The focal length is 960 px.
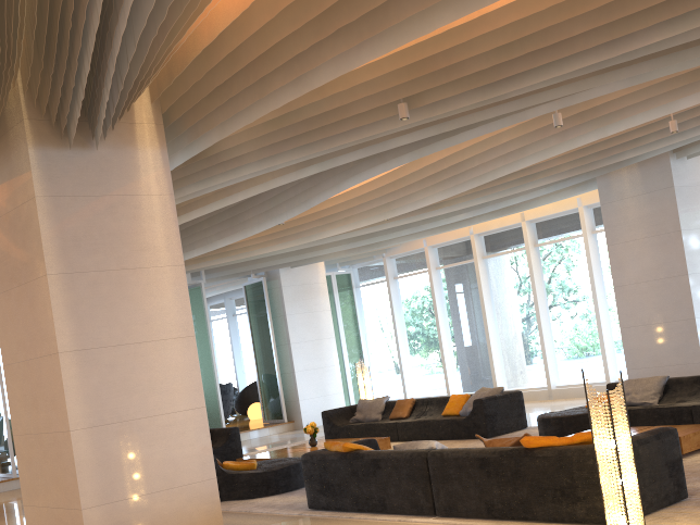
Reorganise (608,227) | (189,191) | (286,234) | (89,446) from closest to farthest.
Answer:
(89,446) < (189,191) < (608,227) < (286,234)

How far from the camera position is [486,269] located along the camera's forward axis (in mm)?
19911

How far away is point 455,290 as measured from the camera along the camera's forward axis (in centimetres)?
2060

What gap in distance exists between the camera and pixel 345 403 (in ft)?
70.4

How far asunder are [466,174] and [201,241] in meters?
4.87

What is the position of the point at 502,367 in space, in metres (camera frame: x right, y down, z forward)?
(3.14, 2.17, 19.71)

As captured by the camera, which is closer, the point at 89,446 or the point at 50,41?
the point at 50,41

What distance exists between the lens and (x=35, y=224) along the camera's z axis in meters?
7.73

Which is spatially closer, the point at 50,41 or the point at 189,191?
the point at 50,41

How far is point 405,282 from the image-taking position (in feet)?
71.5

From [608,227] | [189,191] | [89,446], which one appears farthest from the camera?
[608,227]

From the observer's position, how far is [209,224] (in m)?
14.9

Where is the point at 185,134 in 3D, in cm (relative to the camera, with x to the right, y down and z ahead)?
(-148, -114, 874)

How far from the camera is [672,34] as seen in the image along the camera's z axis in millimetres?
7337

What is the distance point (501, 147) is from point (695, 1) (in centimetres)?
518

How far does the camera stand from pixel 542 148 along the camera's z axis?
38.5 ft

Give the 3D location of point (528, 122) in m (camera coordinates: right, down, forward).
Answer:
(2.09, -1.63, 11.42)

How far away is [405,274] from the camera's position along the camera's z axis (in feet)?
71.4

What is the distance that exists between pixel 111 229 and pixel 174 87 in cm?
130

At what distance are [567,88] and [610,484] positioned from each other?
394 centimetres

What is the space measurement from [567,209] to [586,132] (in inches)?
277

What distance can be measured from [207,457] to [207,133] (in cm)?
283
